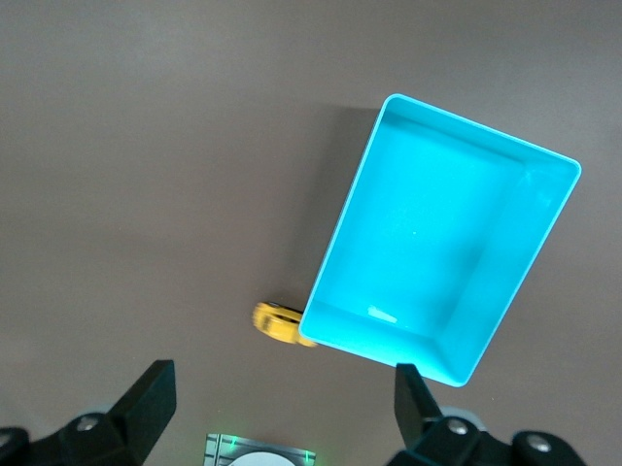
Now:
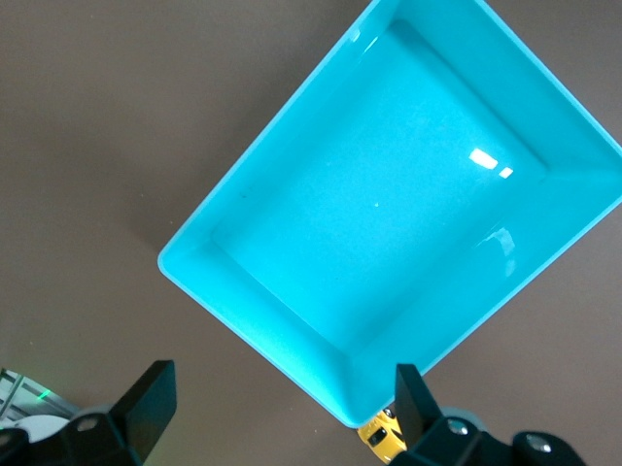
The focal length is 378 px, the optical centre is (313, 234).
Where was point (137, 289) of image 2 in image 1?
[276, 349]
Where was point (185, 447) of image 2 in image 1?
[346, 442]
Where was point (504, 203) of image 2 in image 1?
[503, 197]
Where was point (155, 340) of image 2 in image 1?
[300, 377]
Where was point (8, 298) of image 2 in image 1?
[193, 387]
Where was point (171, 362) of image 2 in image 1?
on the gripper
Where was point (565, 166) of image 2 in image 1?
[533, 162]
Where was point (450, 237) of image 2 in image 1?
[474, 233]
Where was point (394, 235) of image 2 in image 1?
[435, 247]
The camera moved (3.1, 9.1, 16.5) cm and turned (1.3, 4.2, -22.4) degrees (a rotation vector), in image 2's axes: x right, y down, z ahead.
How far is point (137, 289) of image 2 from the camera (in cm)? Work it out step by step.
Match in image 1: (276, 349)
Lens distortion: small
With the camera's turn undone = (276, 349) rotated by (-1.3, -4.2, 22.4) degrees = (204, 331)
Disparity in x = 204 - 137 = 67 px
Pixels from centre = 204 - 313 = -109 px
Depth = (focal length · move right - pixels from centre · move ahead) / disparity = (378 · 3.1 - (-109) · 16.5) / 67 = (1171.8 - (-1798.5)) / 67 = 2970.3 / 67 = 44.3 cm
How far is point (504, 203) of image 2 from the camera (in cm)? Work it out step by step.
Match in image 1: (503, 197)
Lens distortion: small
With the camera's turn undone = (503, 197) rotated by (-1.3, -4.2, 22.4) degrees = (468, 274)
Disparity in y = 274 - 203 = 71 px
Pixels from centre = 274 - 234 = 40 px
Depth = (focal length · move down - pixels from centre · move ahead) / disparity = (378 · 9.1 - 40 · 16.5) / 71 = (3439.8 - 660) / 71 = 2779.8 / 71 = 39.2 cm
